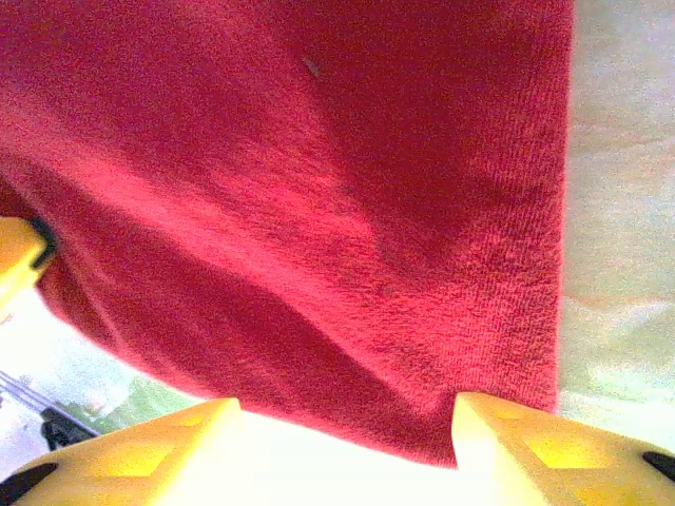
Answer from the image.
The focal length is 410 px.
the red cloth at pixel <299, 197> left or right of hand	left
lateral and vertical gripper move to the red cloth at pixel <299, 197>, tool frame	left 0.5 inches, up 1.7 inches
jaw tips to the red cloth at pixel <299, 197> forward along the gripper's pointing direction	1 inch
